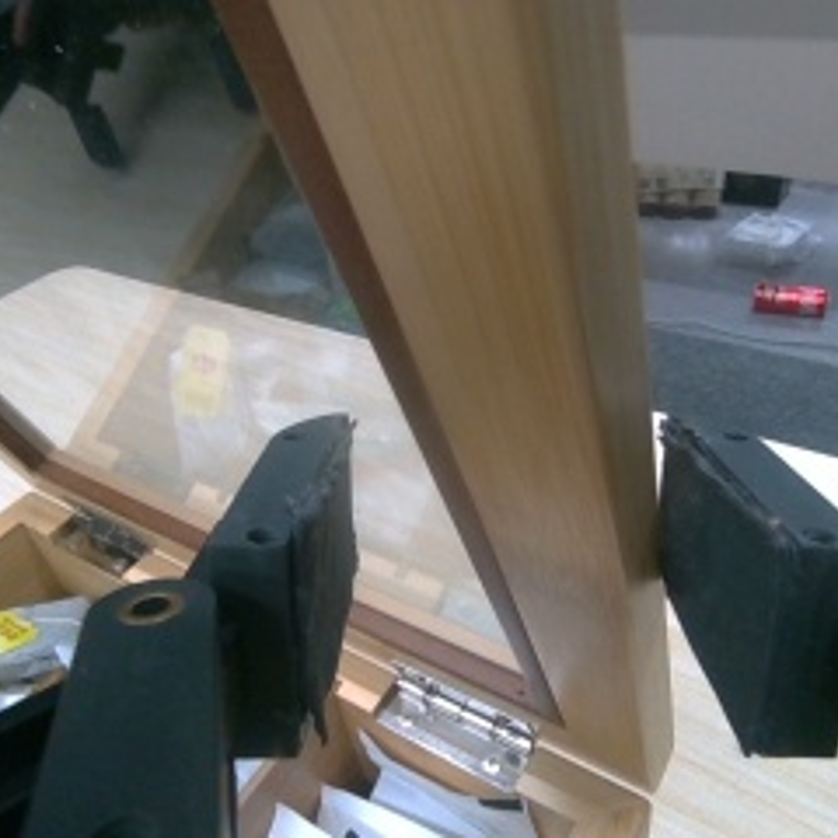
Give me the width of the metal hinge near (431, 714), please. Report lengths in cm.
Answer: roughly 1.5 centimetres
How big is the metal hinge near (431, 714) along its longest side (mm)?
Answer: roughly 37 millimetres
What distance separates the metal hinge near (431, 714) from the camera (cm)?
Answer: roughly 18.5 centimetres
